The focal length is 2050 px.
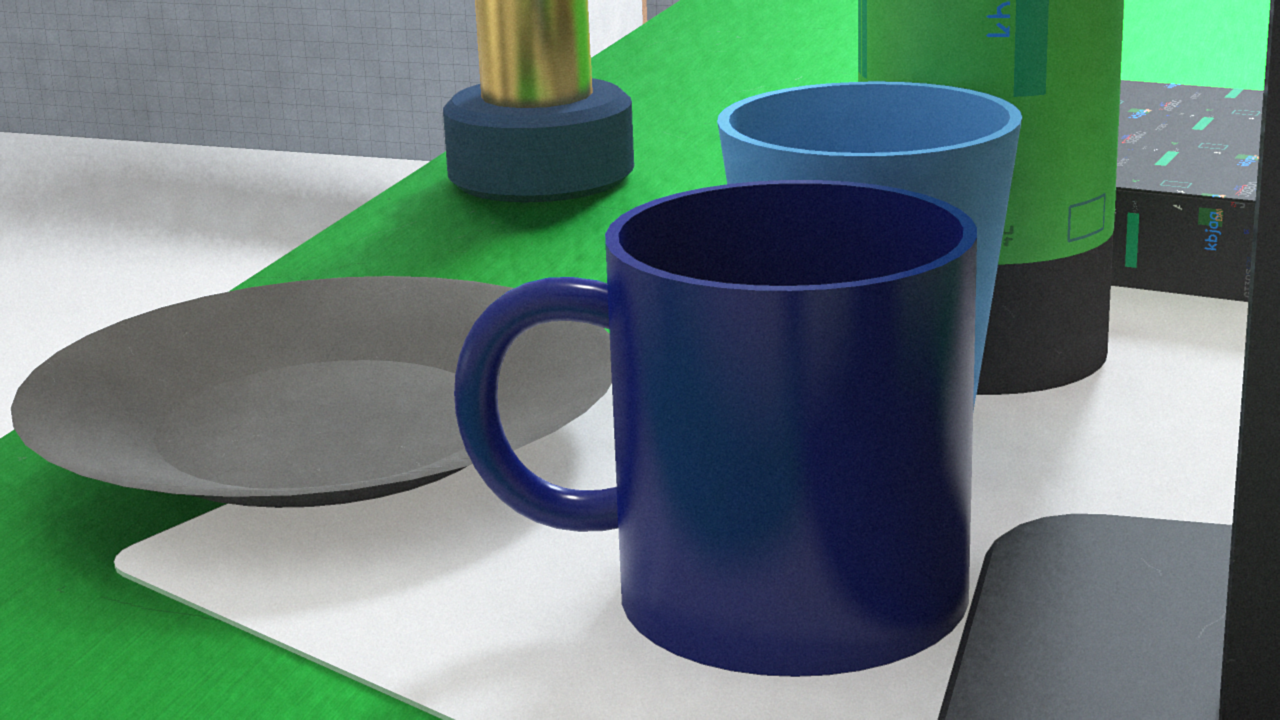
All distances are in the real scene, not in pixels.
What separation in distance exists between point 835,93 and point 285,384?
0.609 ft

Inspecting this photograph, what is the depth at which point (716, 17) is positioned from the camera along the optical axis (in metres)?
1.134

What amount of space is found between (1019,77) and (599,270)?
204mm

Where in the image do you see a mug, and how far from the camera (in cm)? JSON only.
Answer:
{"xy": [768, 420], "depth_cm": 42.7}

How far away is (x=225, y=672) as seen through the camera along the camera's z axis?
462 millimetres

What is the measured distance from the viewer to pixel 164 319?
0.633 metres

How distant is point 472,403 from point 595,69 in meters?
0.576

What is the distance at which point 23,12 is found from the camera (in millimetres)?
3821

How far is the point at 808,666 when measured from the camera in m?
0.447

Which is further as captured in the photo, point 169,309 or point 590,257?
point 590,257

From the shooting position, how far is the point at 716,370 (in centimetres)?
42.7

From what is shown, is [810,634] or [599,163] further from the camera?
[599,163]

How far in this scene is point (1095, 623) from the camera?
44.4cm

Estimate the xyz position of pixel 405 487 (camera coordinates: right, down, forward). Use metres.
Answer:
(-0.062, 0.034, 0.543)

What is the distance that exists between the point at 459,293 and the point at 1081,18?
21.0 cm

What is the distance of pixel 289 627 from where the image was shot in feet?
1.568

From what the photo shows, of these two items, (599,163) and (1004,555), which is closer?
(1004,555)

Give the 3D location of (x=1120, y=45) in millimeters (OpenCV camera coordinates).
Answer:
(137, -90, 583)
